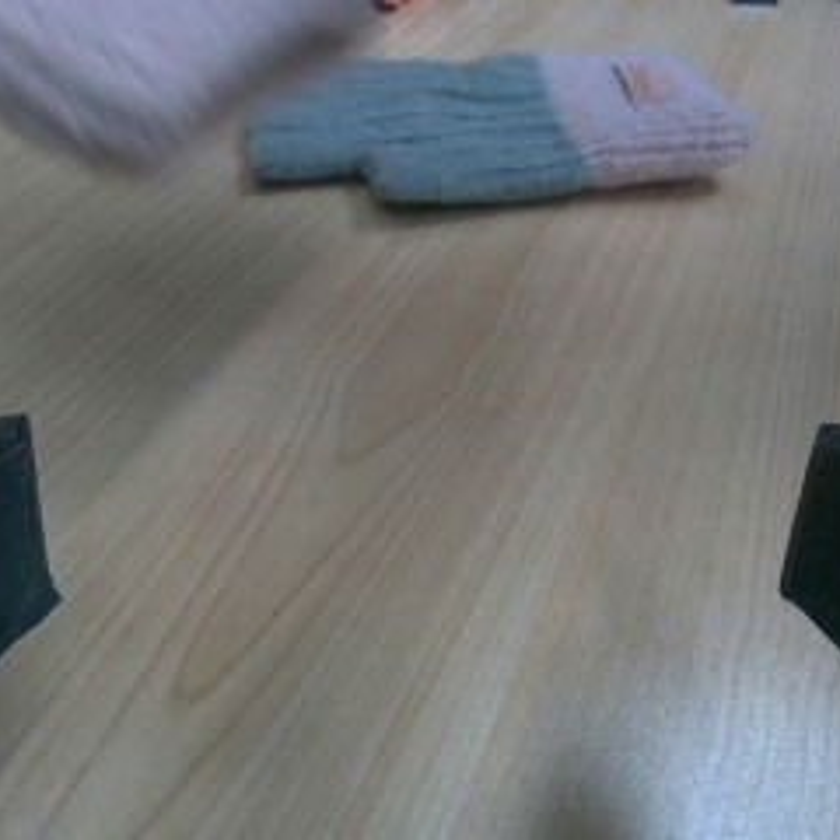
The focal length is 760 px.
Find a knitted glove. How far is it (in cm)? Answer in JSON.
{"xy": [505, 131], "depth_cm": 24.2}
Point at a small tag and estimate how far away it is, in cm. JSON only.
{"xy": [645, 85], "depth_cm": 25.1}
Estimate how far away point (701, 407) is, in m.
0.174
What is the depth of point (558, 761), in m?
0.118
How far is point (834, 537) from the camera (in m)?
0.081
